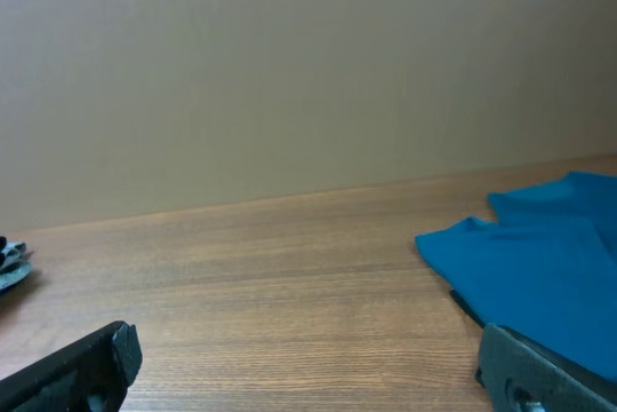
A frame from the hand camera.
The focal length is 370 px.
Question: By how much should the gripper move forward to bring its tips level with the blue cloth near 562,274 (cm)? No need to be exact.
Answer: Around 21 cm.

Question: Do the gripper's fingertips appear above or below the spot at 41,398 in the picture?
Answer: Above.

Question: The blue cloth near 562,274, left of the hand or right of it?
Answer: Right.

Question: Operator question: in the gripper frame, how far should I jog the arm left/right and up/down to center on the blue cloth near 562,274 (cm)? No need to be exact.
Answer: Right by 23 cm / down by 13 cm.

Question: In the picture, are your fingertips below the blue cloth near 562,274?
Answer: Yes.

